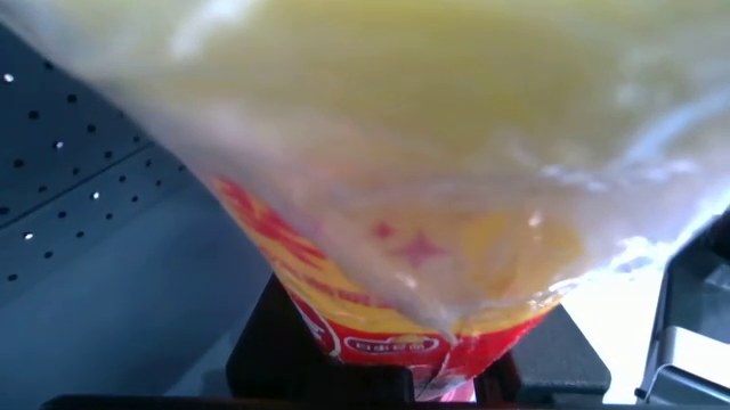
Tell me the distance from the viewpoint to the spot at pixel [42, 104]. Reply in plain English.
The spot at pixel [42, 104] appears at a camera distance of 24.5 cm.
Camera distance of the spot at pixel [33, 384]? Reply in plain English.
In this image, the depth of the spot at pixel [33, 384] is roughly 23.5 cm.
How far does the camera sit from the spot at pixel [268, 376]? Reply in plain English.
The estimated depth of the spot at pixel [268, 376] from the camera is 6.7 cm.
